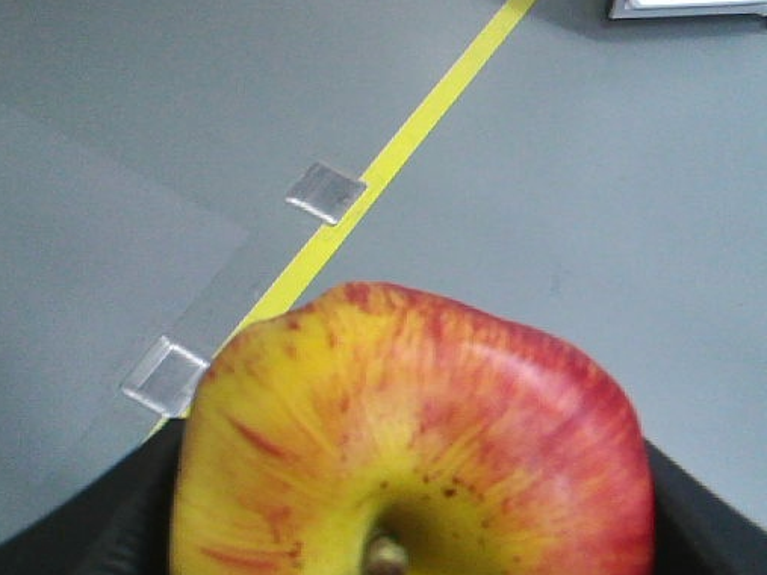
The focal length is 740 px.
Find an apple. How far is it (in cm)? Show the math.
Pixel: (415, 484)
Endpoints: (177, 478), (649, 478)
Size in pixels = 649 - 177 = 472 px
True size ≈ 6.4 cm
Depth = focal length × true size / size in pixels = 740 × 6.4 / 472 = 10.0 cm
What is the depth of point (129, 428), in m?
1.179
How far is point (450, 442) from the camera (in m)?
0.101
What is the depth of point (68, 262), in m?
1.343
